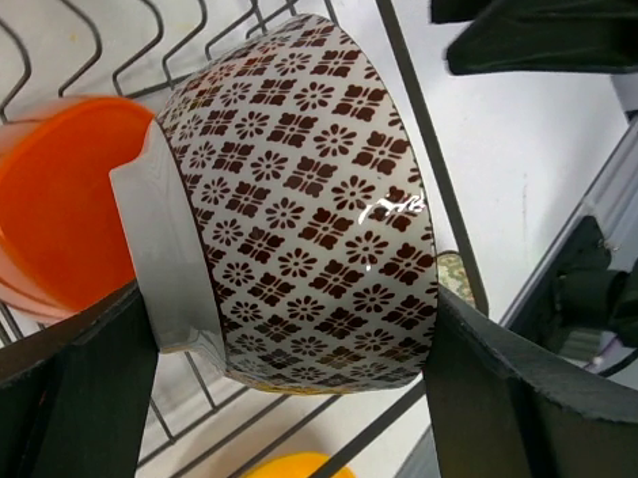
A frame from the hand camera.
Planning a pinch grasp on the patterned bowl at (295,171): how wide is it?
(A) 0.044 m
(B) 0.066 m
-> B
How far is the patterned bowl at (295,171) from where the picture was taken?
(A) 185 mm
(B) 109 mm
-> B
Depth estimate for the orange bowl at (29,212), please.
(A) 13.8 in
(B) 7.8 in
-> B
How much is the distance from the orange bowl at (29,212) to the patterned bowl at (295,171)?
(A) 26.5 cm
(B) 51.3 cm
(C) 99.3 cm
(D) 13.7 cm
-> D
